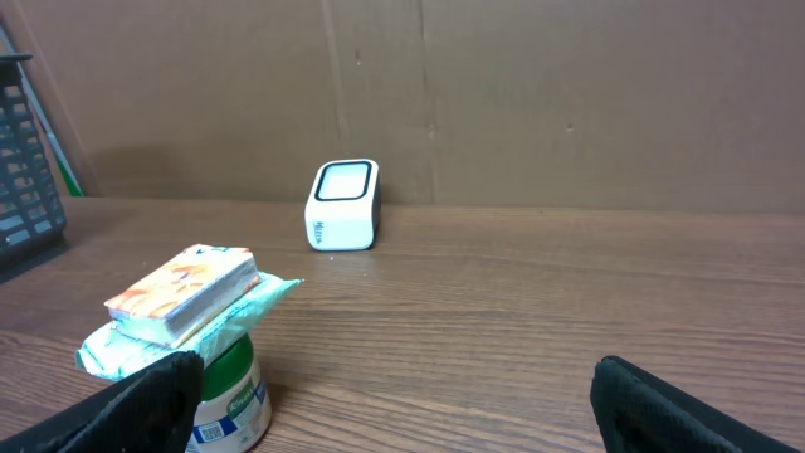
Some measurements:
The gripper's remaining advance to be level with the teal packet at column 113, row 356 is 10.5 centimeters.
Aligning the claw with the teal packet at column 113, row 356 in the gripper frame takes 16.3 centimeters to the left and 9.3 centimeters down.
